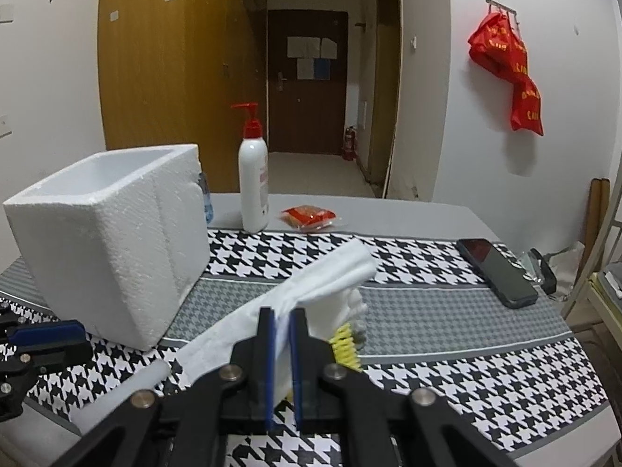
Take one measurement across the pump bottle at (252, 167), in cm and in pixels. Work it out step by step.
True size ≈ 4.2 cm
Edges: (238, 169), (267, 166)
Size in pixels = √((267 - 238)² + (169 - 166)²) = 29 px
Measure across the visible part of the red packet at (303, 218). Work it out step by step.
True size ≈ 9.0 cm
Edges: (281, 218), (335, 218)
Size in pixels = 335 - 281 = 54 px
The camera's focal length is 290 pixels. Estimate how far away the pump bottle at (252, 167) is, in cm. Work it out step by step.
Depth = focal length · true size / size in pixels = 290 · 4.2 / 29 = 42.0 cm
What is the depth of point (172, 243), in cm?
26.3
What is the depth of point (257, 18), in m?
2.316
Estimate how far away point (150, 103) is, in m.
1.227
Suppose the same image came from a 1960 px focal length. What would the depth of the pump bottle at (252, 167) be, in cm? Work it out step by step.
Depth = focal length · true size / size in pixels = 1960 · 4.2 / 29 = 283.9 cm
